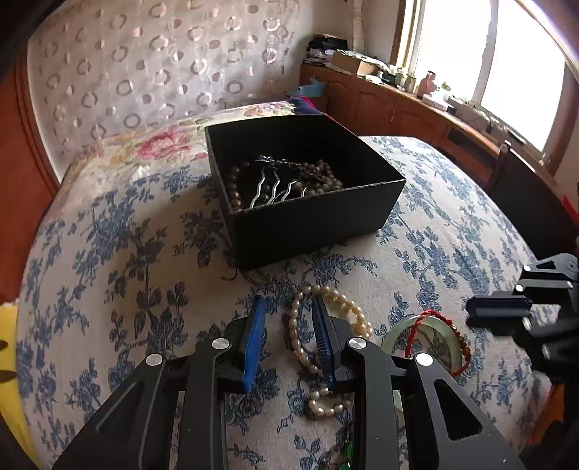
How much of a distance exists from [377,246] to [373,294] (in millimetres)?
46

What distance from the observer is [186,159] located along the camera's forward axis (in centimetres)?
74.5

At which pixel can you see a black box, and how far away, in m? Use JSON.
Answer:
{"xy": [311, 231], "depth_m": 0.144}

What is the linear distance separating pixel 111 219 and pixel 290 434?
0.240m

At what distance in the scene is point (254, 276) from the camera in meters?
0.152

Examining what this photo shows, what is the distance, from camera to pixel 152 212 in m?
0.182

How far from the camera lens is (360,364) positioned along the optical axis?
6.8 centimetres

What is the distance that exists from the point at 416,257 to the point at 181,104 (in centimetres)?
205.0

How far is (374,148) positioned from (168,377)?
13.56 inches

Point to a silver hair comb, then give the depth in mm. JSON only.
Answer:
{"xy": [275, 188], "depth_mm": 176}

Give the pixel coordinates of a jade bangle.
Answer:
(391,336)

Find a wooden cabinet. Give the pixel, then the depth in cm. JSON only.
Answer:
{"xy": [398, 112], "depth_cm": 111.8}

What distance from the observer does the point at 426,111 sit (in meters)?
0.941

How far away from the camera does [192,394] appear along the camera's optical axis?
0.052 meters

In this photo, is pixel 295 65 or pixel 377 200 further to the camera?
pixel 295 65

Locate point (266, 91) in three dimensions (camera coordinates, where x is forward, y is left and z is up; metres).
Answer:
(1.696, 0.210, 1.438)

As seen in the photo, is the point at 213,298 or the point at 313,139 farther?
the point at 313,139

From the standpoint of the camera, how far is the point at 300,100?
3.996ft

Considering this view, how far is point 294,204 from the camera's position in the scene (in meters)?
0.117

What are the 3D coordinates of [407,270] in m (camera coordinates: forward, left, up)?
(0.164, -0.097, -0.020)

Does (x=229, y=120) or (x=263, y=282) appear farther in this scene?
(x=229, y=120)

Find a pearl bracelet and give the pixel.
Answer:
(347, 304)

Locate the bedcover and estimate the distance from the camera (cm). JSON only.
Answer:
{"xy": [127, 289], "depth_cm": 13.3}
